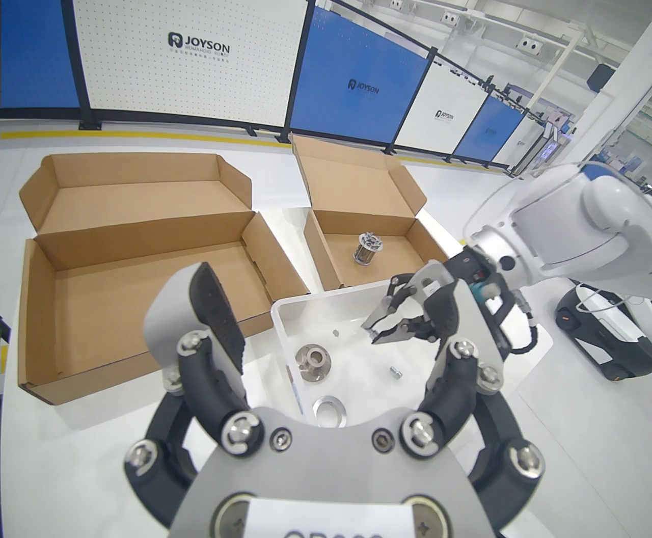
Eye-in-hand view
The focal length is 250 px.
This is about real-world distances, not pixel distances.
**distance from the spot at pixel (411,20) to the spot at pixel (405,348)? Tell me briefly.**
About 481.0 cm apart.

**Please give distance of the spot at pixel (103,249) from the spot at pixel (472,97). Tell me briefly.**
They're about 357.6 cm apart.

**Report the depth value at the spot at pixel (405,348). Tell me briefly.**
45.4 cm.

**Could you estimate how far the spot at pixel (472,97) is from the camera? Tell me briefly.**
It's roughly 261.5 cm from the lens.

